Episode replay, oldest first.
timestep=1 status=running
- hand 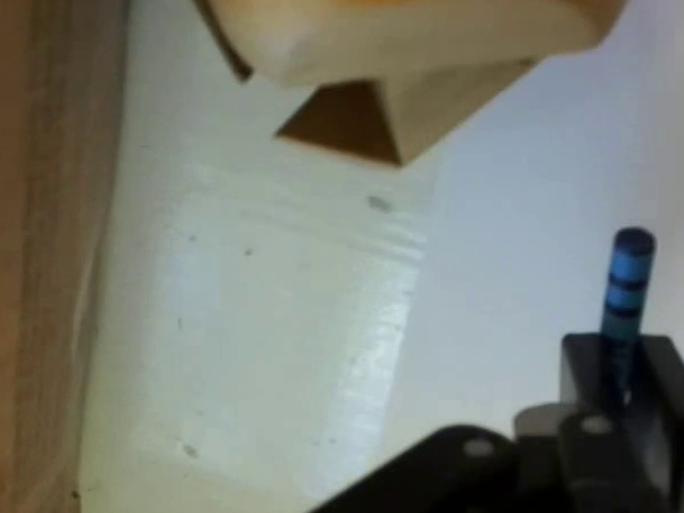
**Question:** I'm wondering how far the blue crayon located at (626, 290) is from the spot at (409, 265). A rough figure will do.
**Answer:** approximately 6 cm

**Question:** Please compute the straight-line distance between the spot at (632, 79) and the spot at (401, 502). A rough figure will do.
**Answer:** approximately 10 cm

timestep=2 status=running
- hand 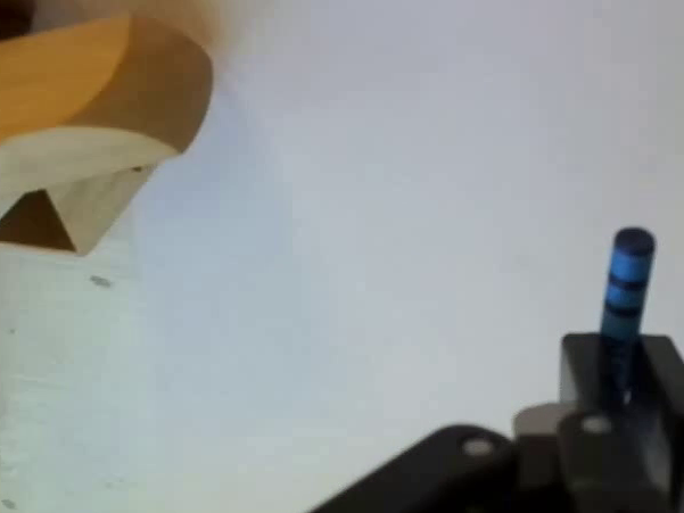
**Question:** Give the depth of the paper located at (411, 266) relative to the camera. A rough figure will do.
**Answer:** approximately 23 cm

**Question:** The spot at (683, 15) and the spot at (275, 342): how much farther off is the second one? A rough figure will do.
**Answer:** approximately 7 cm

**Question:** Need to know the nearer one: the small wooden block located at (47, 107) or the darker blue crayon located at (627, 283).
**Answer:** the darker blue crayon

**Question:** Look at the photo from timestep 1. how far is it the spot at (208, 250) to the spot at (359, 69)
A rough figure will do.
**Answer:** approximately 9 cm

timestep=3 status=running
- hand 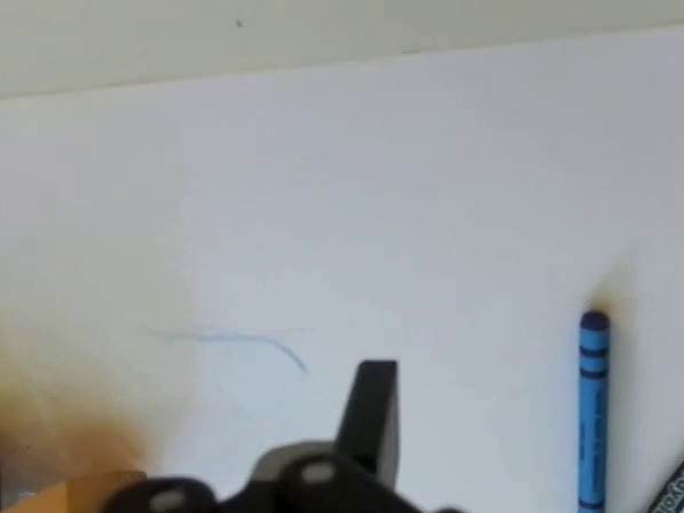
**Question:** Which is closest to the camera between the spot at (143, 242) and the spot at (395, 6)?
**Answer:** the spot at (395, 6)

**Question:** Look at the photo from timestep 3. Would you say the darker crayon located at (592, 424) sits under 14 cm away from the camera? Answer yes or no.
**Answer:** no

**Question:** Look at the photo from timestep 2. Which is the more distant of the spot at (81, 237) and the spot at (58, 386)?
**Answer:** the spot at (58, 386)

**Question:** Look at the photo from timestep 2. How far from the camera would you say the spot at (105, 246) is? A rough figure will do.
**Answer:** approximately 25 cm

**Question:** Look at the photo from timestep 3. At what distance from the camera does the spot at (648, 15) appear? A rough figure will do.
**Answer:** approximately 17 cm

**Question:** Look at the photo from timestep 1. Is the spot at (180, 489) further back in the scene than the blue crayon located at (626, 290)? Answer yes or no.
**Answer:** yes

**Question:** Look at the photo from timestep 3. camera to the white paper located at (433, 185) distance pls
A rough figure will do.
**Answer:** approximately 20 cm

